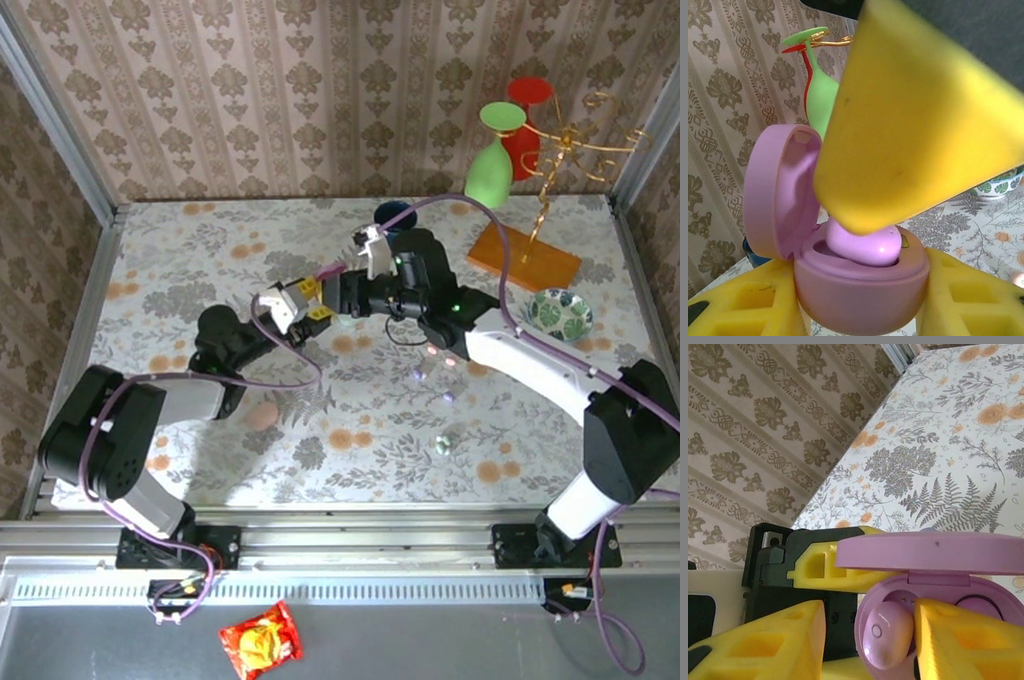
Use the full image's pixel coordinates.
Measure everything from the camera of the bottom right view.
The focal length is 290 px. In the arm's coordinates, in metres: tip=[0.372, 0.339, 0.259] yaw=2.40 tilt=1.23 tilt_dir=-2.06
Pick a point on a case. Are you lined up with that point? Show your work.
Case: at (944, 552)
Where the gripper would land if lowered vertically: (869, 613)
Gap right in the picture ~ 0.035 m
Gap up in the picture ~ 0.002 m
Picture right, in the arm's axes = (cos(yaw), sin(yaw)) = (cos(2.40), sin(2.40)) = (-0.737, 0.675)
Picture up, in the arm's axes = (-sin(yaw), cos(yaw)) = (-0.675, -0.737)
Move = gap right * picture right + gap up * picture up = 0.035 * (-0.737, 0.675) + 0.002 * (-0.675, -0.737) = (-0.027, 0.022) m
Target = tip + move = (0.372, 0.339) + (-0.027, 0.022) = (0.345, 0.361) m
Length of the move = sqrt((-0.027)**2 + 0.022**2) = 0.035 m
Lined up (within 0.02 m)? 0.035 >= 0.02, so no
